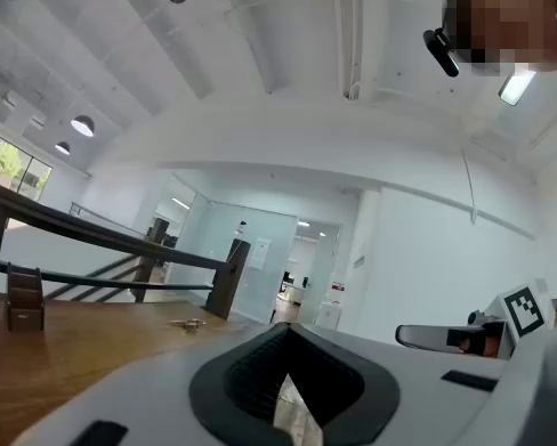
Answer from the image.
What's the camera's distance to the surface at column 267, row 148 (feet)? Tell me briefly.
The surface at column 267, row 148 sits about 6.4 feet away.
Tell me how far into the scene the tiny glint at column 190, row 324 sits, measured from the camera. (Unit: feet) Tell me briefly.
Approximately 2.1 feet.
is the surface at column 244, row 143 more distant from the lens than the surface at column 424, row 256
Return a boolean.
true
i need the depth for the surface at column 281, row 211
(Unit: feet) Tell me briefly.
Maybe 12.5 feet.
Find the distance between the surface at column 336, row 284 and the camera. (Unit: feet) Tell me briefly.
Looks like 7.8 feet.
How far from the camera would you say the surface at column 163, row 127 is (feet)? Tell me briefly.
Depth: 9.2 feet.
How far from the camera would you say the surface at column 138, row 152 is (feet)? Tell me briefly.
About 9.2 feet from the camera.
